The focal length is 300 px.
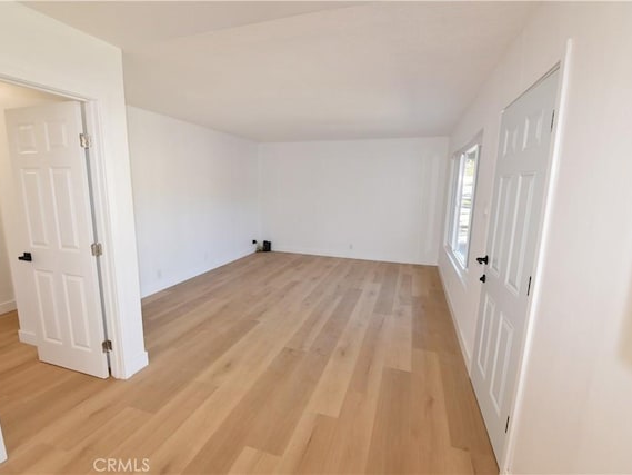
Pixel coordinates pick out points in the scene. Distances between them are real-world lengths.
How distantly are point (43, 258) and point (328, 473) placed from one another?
2.55m

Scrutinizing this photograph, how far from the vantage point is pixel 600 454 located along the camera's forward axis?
0.94 metres

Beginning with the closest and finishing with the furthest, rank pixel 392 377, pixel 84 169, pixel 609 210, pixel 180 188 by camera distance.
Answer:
pixel 609 210 → pixel 84 169 → pixel 392 377 → pixel 180 188

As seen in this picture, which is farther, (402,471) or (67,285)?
(67,285)

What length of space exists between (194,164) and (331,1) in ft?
13.2

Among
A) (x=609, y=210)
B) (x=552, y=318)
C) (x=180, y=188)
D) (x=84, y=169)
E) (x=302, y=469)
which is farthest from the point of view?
(x=180, y=188)

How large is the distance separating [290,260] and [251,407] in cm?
421

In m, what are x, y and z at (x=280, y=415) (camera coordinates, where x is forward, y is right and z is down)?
(2.02, -0.25, 1.21)

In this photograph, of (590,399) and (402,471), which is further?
(402,471)

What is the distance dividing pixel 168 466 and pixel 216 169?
466 centimetres

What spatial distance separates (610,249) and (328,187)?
18.8 feet

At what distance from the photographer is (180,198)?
15.2ft

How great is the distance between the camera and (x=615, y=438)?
0.87 meters

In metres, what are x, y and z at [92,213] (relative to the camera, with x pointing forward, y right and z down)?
(2.09, -1.62, -0.18)

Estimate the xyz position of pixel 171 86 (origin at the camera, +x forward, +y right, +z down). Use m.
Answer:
(2.82, -1.40, -1.46)

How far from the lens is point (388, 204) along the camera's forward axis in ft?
20.4

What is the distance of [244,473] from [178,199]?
13.0 ft

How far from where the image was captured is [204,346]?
9.34 feet

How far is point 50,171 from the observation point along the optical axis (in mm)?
2073

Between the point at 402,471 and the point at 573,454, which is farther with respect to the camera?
the point at 402,471

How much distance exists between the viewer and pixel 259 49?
6.71 ft

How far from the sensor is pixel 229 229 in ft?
19.6

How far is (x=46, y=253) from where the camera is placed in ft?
7.31
